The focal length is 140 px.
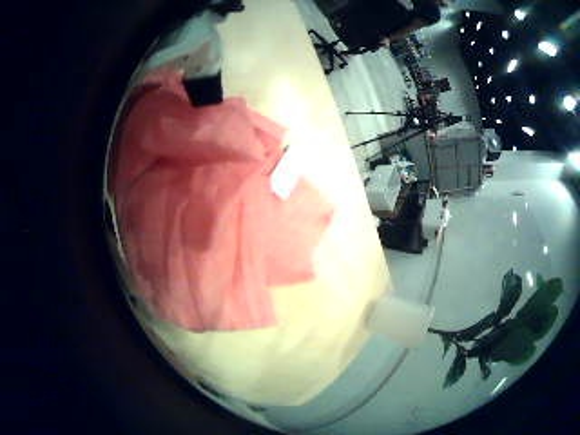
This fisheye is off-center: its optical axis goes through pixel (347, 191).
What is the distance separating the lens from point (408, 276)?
3.320ft

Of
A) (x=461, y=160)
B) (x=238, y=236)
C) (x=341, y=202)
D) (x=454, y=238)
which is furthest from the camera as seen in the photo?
(x=461, y=160)

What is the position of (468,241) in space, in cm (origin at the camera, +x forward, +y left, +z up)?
(98.0, -115.9, -48.6)

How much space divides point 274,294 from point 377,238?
32.7 centimetres

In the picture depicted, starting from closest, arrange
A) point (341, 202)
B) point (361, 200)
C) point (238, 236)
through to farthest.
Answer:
1. point (238, 236)
2. point (341, 202)
3. point (361, 200)

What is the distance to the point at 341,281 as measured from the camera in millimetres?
284

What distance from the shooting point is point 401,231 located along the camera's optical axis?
1.301 meters

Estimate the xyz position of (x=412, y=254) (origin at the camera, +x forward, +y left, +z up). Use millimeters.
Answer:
(1195, -637, -626)

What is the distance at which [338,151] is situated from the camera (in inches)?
11.34

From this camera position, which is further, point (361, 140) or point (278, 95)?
point (361, 140)

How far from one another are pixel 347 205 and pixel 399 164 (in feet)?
4.813

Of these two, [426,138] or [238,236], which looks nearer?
[238,236]

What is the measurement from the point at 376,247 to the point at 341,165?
27.6cm

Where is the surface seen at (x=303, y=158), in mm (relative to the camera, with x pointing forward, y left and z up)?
(223, 76, 56)

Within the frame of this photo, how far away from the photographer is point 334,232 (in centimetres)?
27.4

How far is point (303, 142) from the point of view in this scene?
0.223 meters

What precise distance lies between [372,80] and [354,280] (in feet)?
8.877

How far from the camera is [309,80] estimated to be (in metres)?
0.226

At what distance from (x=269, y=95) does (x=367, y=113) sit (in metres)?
1.409

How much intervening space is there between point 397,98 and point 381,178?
2823 millimetres

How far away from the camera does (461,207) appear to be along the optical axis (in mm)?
1397

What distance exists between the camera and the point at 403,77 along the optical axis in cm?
363.8
